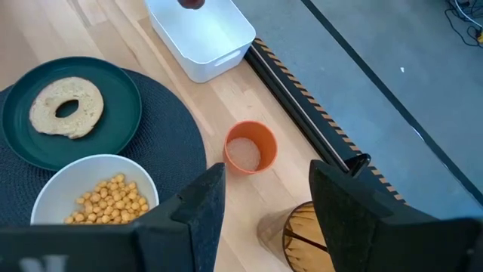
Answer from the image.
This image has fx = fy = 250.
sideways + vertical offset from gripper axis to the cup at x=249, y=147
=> right 0.5 centimetres, down 12.6 centimetres
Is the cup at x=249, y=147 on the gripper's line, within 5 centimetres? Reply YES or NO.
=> NO
